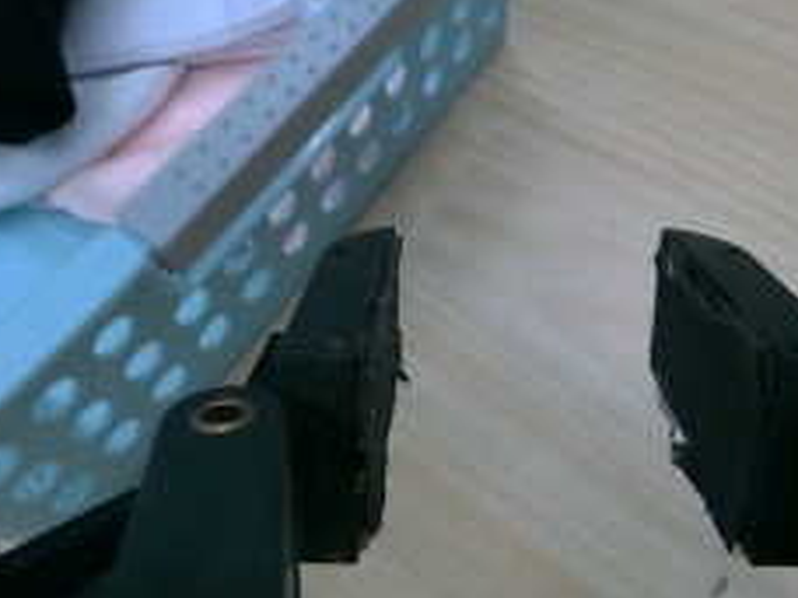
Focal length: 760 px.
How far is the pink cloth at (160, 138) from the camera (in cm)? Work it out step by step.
Physical size ≈ 6.7 cm
Opposite edges: (78, 212), (248, 60)
Size in pixels = sqrt((248 - 78)^2 + (212 - 60)^2) = 228 px
Distance = focal length * physical size / size in pixels = 760 * 6.7 / 228 = 22.3 cm
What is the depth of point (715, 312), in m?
0.081
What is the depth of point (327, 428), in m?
0.073
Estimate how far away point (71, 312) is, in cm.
11.8
